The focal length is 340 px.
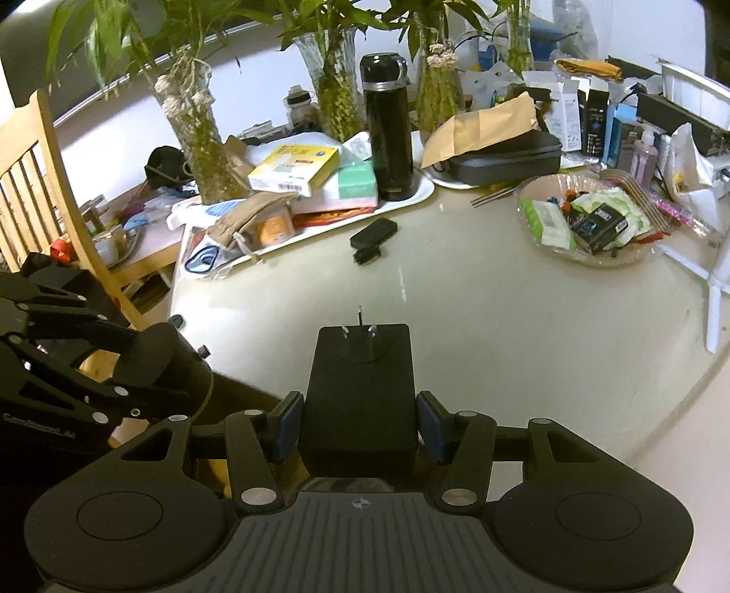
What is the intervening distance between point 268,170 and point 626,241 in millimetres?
535

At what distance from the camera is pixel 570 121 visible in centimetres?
52.3

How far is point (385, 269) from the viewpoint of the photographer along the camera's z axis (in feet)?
1.42

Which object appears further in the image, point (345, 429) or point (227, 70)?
point (227, 70)

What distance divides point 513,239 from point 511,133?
0.509 feet

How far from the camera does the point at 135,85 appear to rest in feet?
2.30

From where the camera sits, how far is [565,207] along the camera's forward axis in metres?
0.45

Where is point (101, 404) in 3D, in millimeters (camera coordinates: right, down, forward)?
(-118, 40, 120)

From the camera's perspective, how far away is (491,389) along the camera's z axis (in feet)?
0.98

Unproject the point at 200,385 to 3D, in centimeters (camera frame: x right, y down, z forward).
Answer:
(-9.4, 4.0, 18.3)

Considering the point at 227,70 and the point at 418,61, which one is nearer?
the point at 418,61

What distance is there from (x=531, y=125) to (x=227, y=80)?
92.4 centimetres

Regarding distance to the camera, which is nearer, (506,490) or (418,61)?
(506,490)

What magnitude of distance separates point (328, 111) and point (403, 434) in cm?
58.5

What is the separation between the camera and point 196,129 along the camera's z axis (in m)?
0.48

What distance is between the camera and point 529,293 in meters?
0.37

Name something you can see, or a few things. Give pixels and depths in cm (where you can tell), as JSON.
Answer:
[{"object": "white tray", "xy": [402, 201], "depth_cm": 53.0}, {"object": "pale round table", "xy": [479, 319], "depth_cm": 35.5}, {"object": "black power adapter", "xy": [361, 388], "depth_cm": 13.6}, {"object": "black flask", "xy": [388, 128], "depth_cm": 44.5}, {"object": "small black case", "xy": [374, 231], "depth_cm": 46.5}, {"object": "wooden chair", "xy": [41, 183]}]

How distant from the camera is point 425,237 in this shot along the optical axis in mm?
464
